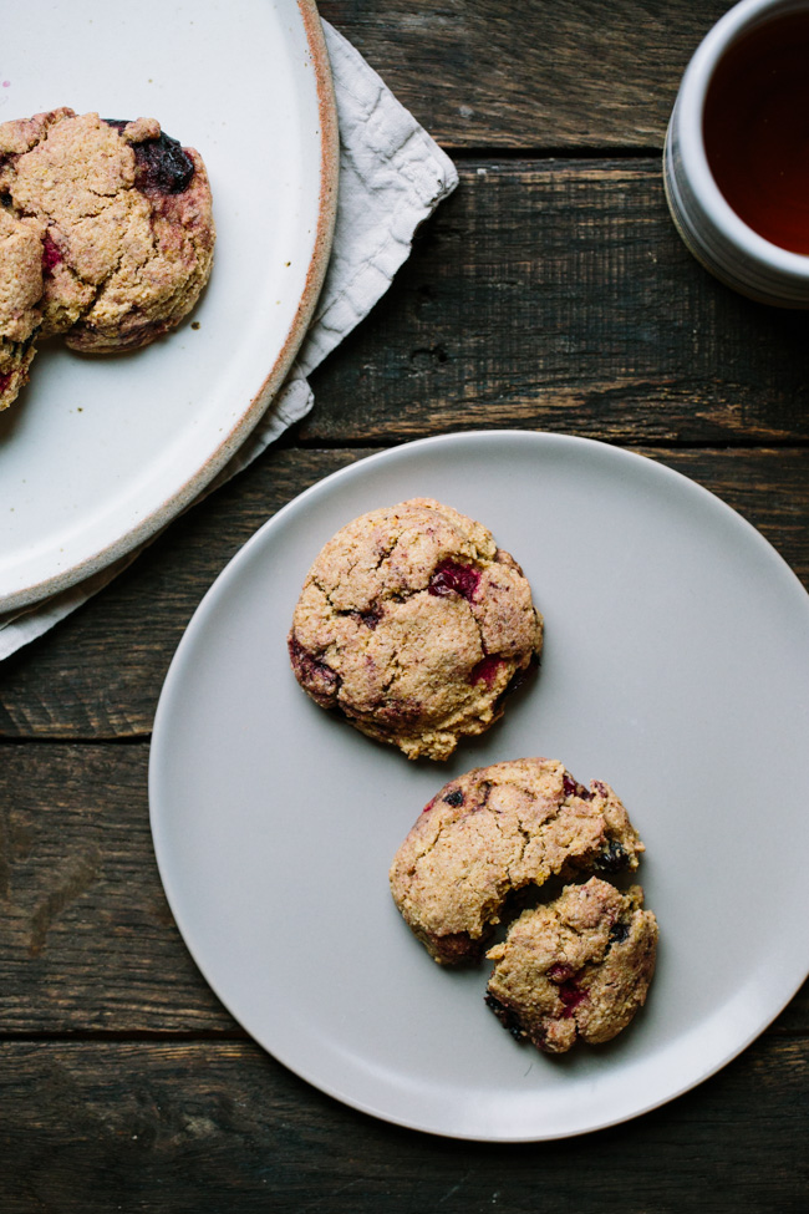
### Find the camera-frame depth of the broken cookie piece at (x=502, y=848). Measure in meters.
Depth: 0.366 meters.

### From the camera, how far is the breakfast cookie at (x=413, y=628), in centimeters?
The depth is 36.6 centimeters.

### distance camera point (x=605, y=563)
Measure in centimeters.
I'd estimate 39.1 centimeters.

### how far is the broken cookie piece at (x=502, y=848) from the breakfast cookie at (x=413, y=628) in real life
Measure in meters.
Approximately 0.070 meters.

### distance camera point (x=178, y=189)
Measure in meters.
Roughly 0.378 meters from the viewpoint.

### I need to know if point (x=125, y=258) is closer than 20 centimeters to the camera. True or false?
false

